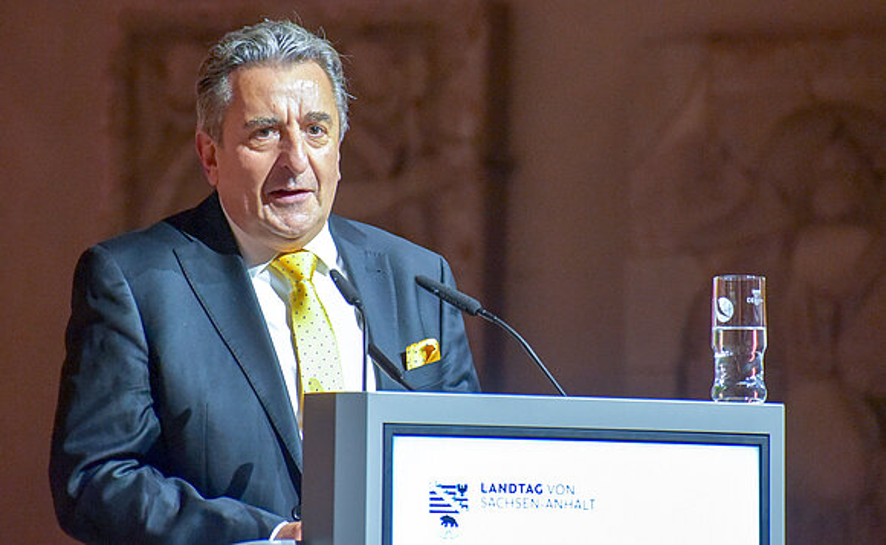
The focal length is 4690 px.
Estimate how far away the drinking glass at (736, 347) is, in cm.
513.2
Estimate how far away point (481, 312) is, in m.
5.070
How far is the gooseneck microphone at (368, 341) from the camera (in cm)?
507.5
